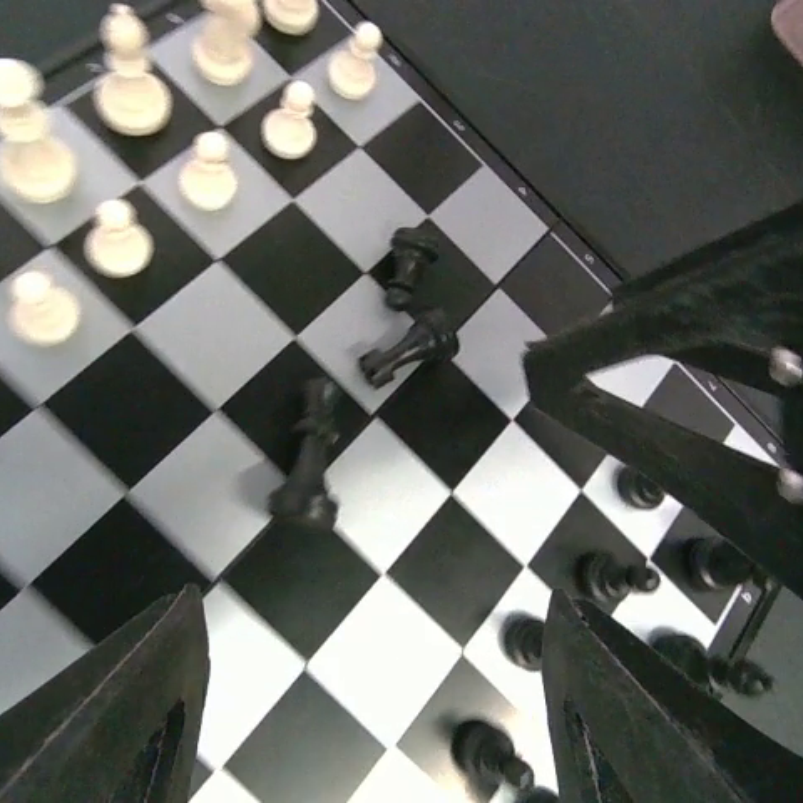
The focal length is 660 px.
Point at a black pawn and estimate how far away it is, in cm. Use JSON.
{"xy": [429, 342], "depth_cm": 18.8}
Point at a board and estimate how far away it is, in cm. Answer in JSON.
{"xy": [116, 469], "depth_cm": 16.8}
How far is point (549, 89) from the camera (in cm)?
26.4
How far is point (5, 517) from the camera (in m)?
0.158
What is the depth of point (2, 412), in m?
0.163
